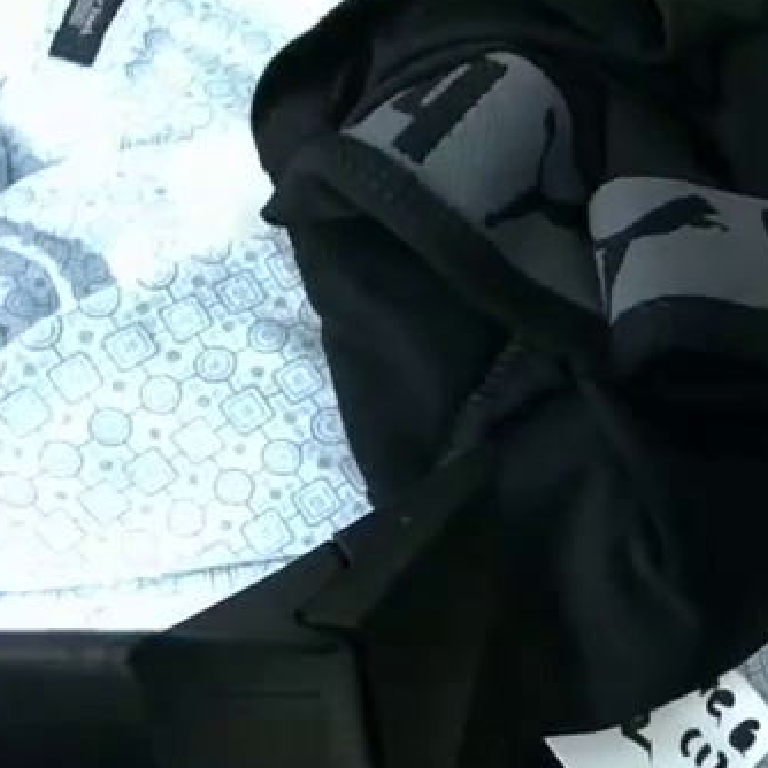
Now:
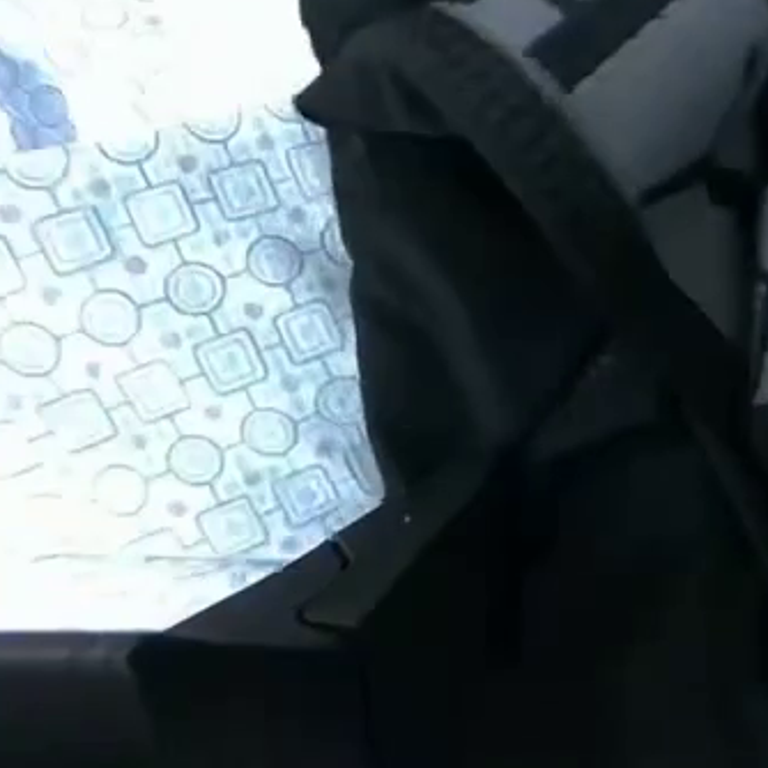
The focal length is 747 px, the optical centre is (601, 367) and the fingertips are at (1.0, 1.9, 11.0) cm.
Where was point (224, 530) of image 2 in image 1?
[261, 535]
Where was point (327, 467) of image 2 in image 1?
[328, 477]
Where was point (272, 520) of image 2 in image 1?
[294, 523]
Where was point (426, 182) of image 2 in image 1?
[354, 247]
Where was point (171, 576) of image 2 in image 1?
[228, 577]
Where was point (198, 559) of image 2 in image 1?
[246, 562]
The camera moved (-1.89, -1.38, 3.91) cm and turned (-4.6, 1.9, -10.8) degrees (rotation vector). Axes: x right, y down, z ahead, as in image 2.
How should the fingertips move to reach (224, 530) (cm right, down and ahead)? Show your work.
Match in image 1: (261, 535)
Lens distortion: small
Corrected for the turn = (261, 535) rotated by (4.6, -1.9, 10.8) degrees = (215, 407)
Shift in y = 407 − 530 = -123 px
Pixels from centre = 407 − 367 = 40 px
Depth = (focal length × move down − pixels from centre × move ahead) ÷ shift = (747 × (-1.38) − 40 × 3.91) ÷ (-123) = (-1030.86 − 156.4) ÷ (-123) = -1187.26 ÷ (-123) = 9.7 cm
Right of the camera = (x − centre x) × depth ÷ focal length = (224 − 601) × 9.7 ÷ 747 = -4.9 cm
Down from the camera = (y − centre y) × depth ÷ focal length = (530 − 367) × 9.7 ÷ 747 = 2.1 cm
Offset = (right, down, depth) − fingertips = (-4.9, 2.1, 9.7) − (1.0, 1.9, 11.0) = (-5.9, 0.2, -1.3) cm
If I closed now, would that point be between the fingertips? no
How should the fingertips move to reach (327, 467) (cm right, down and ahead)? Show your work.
Match in image 1: (328, 477)
Lens distortion: small
Corrected for the turn = (328, 477) rotated by (4.6, -1.9, 10.8) degrees = (291, 362)
Shift in y = 362 − 467 = -105 px
Pixels from centre = 362 − 367 = -5 px
Depth = (focal length × move down − pixels from centre × move ahead) ÷ shift = (747 × (-1.38) − (-5) × 3.91) ÷ (-105) = (-1030.86 − (-19.55)) ÷ (-105) = -1011.31 ÷ (-105) = 9.6 cm
Right of the camera = (x − centre x) × depth ÷ focal length = (327 − 601) × 9.6 ÷ 747 = -3.5 cm
Down from the camera = (y − centre y) × depth ÷ focal length = (467 − 367) × 9.6 ÷ 747 = 1.3 cm
Offset = (right, down, depth) − fingertips = (-3.5, 1.3, 9.6) − (1.0, 1.9, 11.0) = (-4.5, -0.6, -1.4) cm
If I closed now, would that point be between the fingertips? maybe
